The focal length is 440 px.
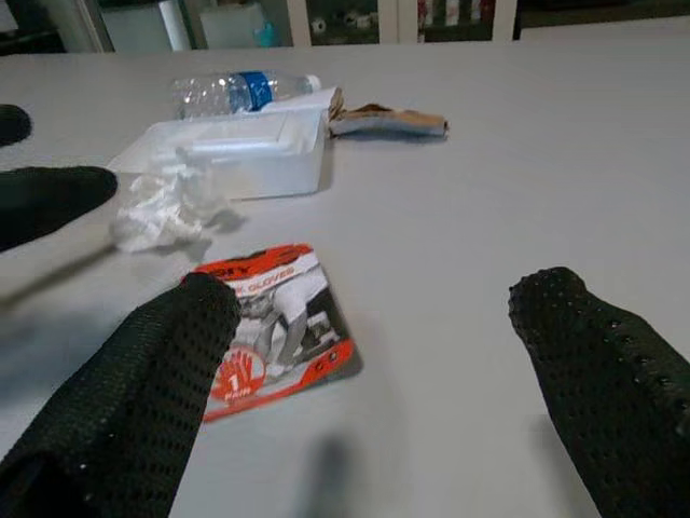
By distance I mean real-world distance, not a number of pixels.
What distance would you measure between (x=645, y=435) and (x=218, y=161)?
288mm

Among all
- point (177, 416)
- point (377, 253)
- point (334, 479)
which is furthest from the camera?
point (377, 253)

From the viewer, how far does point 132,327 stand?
7.1 centimetres

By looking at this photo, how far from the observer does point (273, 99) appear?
421mm

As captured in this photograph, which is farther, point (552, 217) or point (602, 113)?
point (602, 113)

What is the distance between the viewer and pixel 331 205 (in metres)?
0.292

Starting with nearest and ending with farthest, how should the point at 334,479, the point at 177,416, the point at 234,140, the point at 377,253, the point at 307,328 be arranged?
1. the point at 177,416
2. the point at 334,479
3. the point at 307,328
4. the point at 377,253
5. the point at 234,140

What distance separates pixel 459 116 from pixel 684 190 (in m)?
0.191

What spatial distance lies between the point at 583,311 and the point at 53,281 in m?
0.280

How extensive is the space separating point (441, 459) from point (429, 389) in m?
0.028

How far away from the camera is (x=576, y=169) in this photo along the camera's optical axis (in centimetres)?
29.0

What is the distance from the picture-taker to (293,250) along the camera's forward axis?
22.9cm

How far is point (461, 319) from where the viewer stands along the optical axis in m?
0.195

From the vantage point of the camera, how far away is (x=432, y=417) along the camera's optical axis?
0.160 metres

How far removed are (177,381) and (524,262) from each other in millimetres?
192

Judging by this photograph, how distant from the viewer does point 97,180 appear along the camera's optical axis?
185 millimetres

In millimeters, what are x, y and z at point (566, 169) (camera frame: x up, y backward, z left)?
(57, -290, -149)

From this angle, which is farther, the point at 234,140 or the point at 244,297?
the point at 234,140

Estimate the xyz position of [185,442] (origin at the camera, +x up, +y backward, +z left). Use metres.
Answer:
(-0.033, -0.076, 0.028)

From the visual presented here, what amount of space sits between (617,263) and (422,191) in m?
0.124

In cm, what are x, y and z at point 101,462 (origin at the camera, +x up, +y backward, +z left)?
(-2.7, -5.5, 3.1)

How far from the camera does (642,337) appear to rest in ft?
0.224
